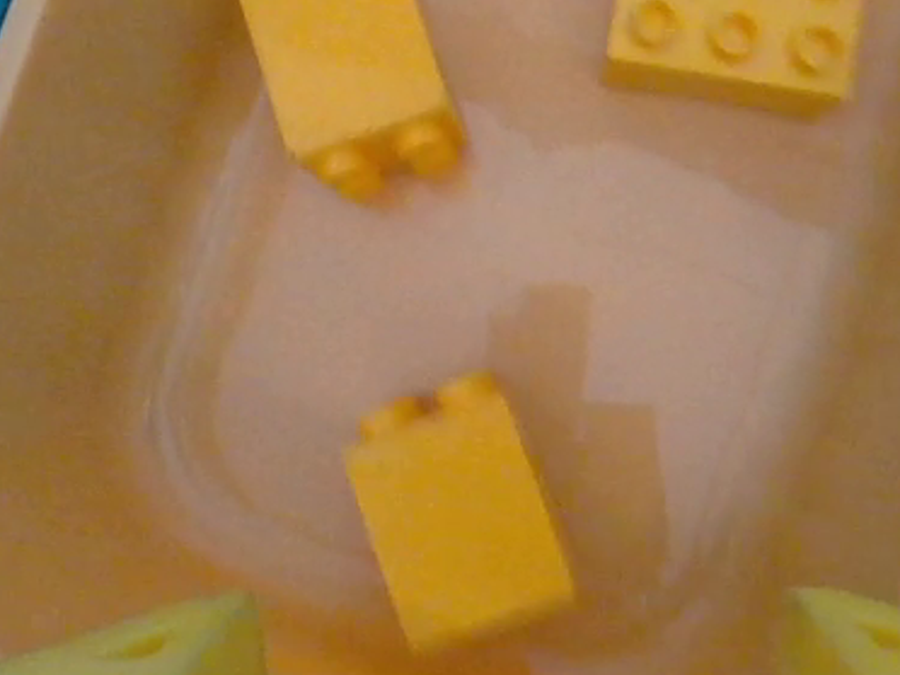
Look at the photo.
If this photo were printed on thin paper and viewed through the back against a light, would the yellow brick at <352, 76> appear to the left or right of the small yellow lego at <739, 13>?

right

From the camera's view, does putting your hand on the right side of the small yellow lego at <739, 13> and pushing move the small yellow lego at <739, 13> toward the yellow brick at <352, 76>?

yes

